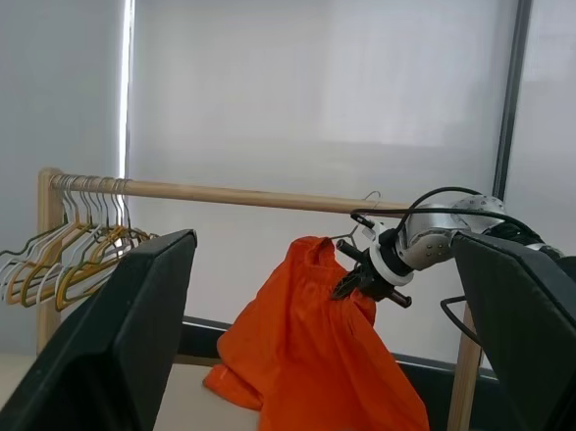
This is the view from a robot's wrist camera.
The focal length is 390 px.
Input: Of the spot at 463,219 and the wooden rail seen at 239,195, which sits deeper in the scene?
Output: wooden rail seen at 239,195
